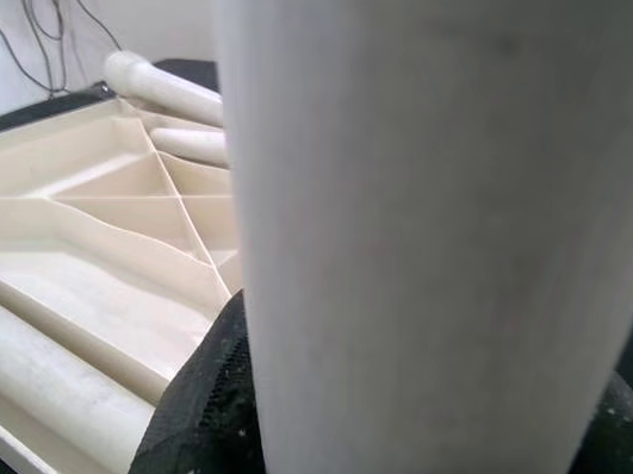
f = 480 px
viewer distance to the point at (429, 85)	4.0cm.
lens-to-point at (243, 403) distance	6.2cm.
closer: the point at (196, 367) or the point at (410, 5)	The point at (410, 5).
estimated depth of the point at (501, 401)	5.4cm.
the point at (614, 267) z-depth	4.8cm.
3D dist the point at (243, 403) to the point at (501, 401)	3.1cm.
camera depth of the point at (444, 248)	4.6cm.
